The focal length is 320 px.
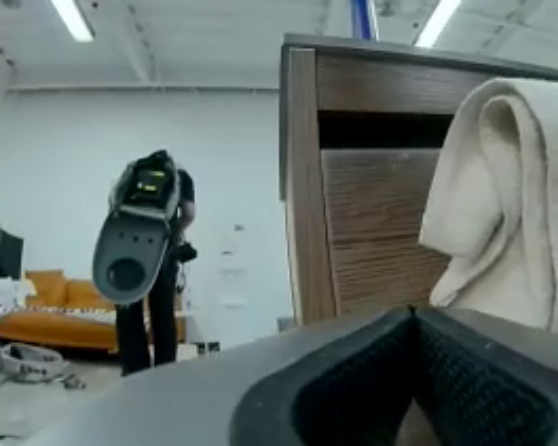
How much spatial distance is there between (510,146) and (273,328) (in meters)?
3.214

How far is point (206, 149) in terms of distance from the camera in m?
3.531

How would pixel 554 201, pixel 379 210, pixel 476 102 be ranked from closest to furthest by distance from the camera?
pixel 554 201, pixel 476 102, pixel 379 210

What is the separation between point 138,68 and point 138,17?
0.576 meters

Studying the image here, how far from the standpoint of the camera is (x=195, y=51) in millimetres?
3292

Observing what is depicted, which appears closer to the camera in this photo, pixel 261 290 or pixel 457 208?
pixel 457 208

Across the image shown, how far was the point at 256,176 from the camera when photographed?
346.8 centimetres

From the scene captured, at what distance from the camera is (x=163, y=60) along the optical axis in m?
3.426

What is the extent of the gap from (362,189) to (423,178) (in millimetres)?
46

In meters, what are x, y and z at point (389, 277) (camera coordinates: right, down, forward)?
(0.067, 0.036, 0.194)

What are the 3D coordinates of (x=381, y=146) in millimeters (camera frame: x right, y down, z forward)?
(74, -56, 224)

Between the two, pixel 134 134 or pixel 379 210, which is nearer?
pixel 379 210

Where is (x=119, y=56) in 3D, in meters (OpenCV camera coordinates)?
(-1.857, -1.678, 3.315)

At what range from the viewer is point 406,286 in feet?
0.634

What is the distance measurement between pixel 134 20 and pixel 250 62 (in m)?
1.287

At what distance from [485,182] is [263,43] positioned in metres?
3.518

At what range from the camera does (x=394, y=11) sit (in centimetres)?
210.8

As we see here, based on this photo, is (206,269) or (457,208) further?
(206,269)

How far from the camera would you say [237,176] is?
3467mm

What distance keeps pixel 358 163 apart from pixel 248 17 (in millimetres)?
3186

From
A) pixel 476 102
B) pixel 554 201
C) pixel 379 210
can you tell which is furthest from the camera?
pixel 379 210

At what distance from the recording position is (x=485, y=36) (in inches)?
102.81

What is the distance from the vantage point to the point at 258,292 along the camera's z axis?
322.7 cm
